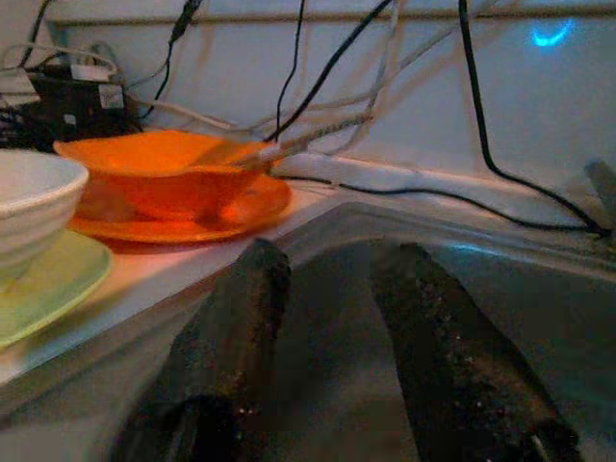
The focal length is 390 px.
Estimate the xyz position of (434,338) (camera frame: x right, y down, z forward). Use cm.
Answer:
(2.3, 2.0, 6.8)

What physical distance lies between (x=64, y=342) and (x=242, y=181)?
176mm

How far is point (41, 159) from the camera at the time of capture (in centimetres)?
23.8

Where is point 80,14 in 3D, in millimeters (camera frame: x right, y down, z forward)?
(-366, -345, 627)

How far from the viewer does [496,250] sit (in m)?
0.33

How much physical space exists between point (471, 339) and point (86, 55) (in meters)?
0.76

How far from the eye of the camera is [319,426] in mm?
325

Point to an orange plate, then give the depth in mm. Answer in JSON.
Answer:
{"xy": [173, 217], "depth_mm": 340}

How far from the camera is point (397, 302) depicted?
0.09 meters

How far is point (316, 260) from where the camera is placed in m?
0.32

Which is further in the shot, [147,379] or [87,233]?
[87,233]

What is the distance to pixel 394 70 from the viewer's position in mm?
405

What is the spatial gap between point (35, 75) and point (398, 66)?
525 millimetres

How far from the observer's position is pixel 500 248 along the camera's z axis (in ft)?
1.10

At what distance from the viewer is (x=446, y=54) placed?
14.78 inches

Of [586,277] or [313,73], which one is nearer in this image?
[586,277]

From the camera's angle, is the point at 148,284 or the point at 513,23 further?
the point at 513,23

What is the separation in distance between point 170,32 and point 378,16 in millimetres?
322
